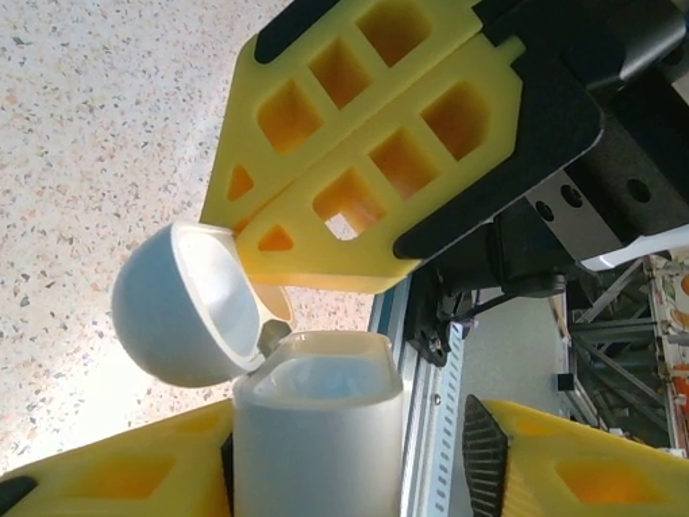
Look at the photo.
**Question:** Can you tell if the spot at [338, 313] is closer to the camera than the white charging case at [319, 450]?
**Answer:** No.

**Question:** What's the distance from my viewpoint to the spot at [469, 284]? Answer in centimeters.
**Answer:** 49.9 cm.

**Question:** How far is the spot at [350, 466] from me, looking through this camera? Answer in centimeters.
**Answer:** 6.3 cm.

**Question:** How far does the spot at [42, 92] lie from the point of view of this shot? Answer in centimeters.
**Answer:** 22.6 cm.

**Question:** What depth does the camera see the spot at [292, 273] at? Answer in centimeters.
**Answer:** 9.2 cm.

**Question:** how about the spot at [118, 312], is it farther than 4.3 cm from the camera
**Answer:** Yes.

